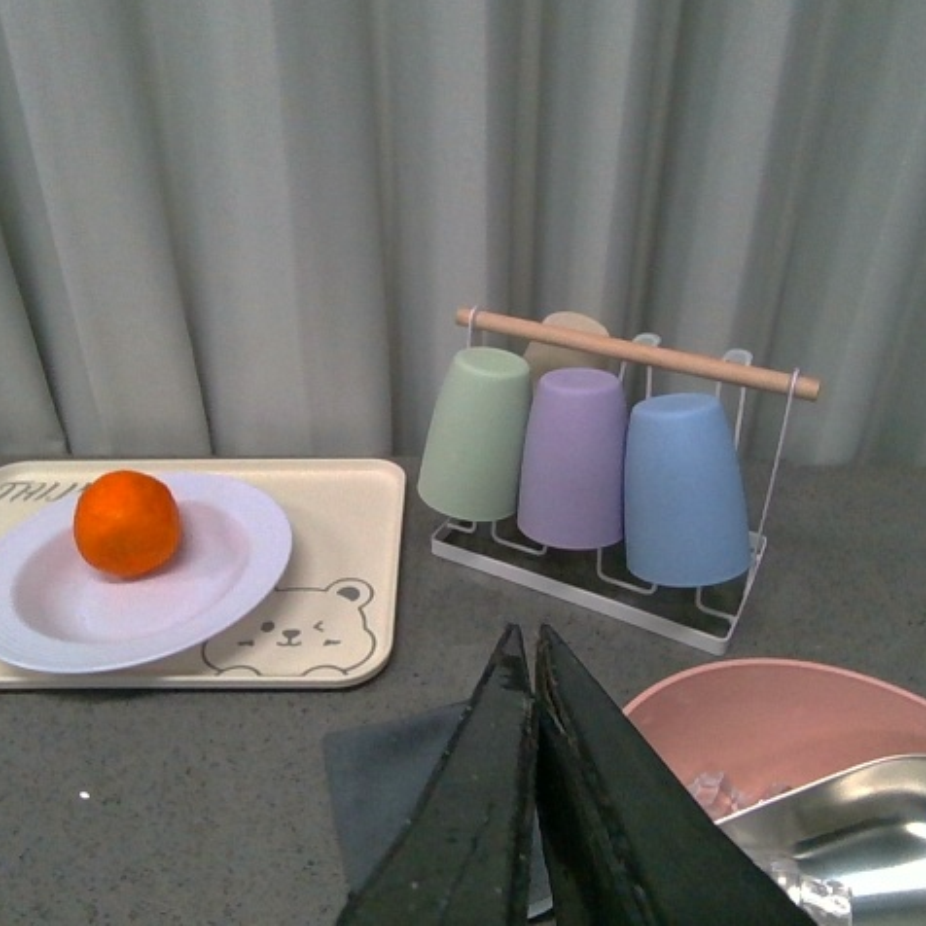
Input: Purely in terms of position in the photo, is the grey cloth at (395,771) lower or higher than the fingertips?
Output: Lower
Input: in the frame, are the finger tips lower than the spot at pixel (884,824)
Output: No
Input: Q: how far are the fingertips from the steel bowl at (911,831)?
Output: Approx. 31.4 cm
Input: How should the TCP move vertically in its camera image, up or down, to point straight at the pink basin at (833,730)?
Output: Down
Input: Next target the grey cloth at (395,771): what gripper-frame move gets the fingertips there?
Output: Left: 3.6 cm; down: 29.2 cm; forward: 21.3 cm
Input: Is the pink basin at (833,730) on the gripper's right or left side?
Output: Right
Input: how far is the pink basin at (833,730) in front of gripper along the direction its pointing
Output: Approx. 18.7 cm
